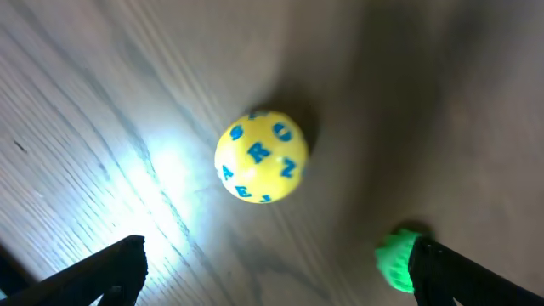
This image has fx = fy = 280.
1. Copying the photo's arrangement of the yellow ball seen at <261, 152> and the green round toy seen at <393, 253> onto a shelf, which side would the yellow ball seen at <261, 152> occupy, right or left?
left
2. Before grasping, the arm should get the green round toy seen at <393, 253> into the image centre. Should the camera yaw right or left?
right
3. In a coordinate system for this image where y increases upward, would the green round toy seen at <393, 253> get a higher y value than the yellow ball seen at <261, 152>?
no
